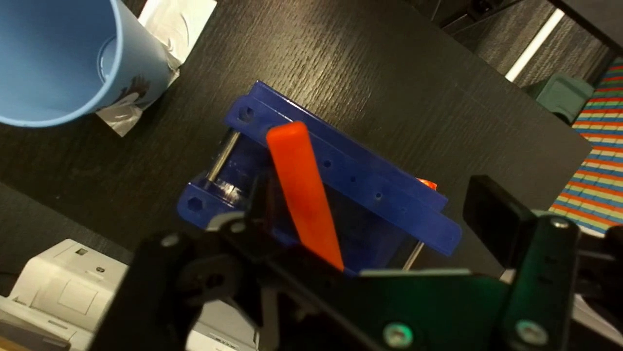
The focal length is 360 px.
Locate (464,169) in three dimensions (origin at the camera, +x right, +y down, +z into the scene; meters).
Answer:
(0.141, -0.002, 0.334)

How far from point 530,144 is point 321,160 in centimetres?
22.1

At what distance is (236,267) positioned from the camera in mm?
107

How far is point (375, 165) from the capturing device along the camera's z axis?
26.5cm

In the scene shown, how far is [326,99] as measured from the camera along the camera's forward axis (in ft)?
1.030

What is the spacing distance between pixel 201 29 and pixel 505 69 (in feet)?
4.254

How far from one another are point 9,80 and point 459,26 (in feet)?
1.883

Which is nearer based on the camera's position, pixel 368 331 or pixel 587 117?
pixel 368 331

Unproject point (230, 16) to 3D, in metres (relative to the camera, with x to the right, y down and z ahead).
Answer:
(-0.070, -0.129, 0.297)

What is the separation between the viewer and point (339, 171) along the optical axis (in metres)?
0.245

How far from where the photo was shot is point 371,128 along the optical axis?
321mm

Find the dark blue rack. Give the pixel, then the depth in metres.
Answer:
(360, 171), 0.247 metres

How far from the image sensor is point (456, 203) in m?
0.339

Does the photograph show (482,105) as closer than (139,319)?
No

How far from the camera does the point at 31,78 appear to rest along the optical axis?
216mm

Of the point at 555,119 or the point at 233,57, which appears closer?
the point at 233,57

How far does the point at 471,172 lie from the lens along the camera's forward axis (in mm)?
336

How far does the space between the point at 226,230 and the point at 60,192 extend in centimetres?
27.2
